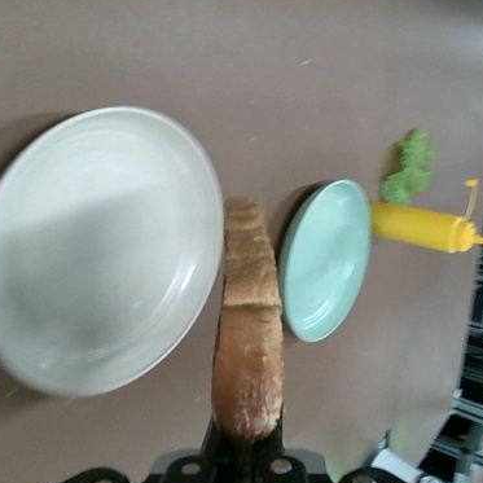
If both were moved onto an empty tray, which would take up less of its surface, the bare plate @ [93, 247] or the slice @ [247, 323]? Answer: the slice
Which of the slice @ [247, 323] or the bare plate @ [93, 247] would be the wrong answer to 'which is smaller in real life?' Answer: the bare plate
